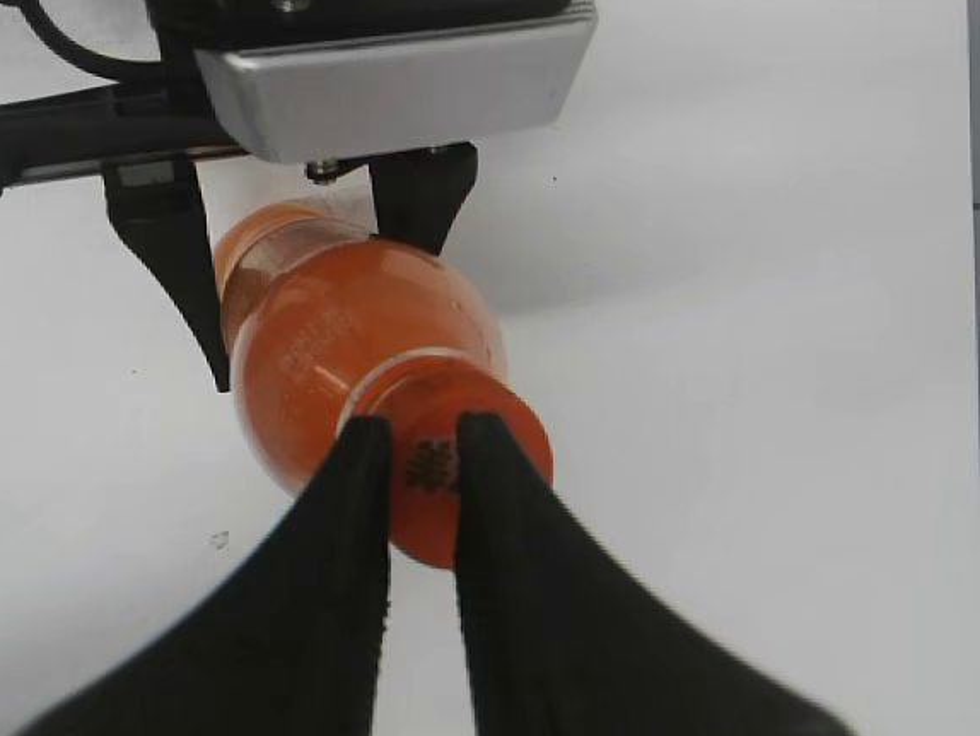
How far does the arm still need to advance before the fingertips are even with the orange cap at (427, 395)?
=> 0.9 centimetres
Gripper needs to face the orange cap at (427, 395). What's the shift across and up/down?
=> 0.0 centimetres to the left; 1.0 centimetres up
